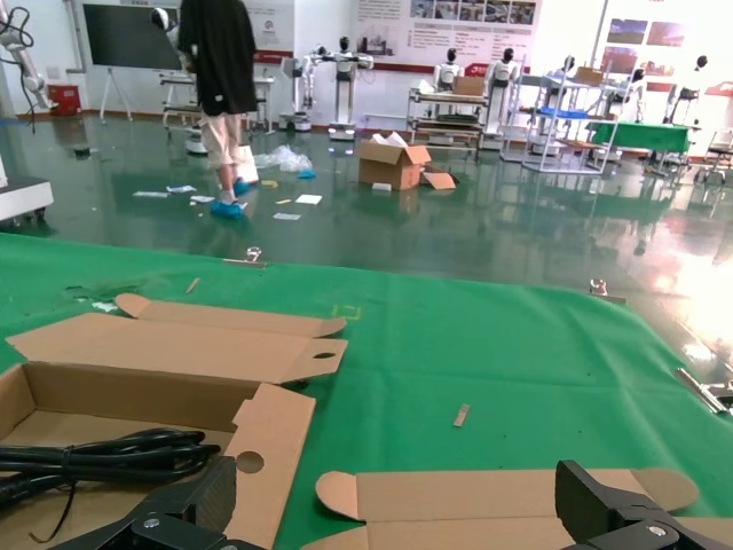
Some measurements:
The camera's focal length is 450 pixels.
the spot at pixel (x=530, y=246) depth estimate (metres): 3.05
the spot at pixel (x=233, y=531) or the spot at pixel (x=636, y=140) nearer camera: spot at pixel (x=233, y=531)
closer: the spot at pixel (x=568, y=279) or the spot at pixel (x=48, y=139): spot at pixel (x=568, y=279)
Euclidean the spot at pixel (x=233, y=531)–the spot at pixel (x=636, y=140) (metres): 5.45
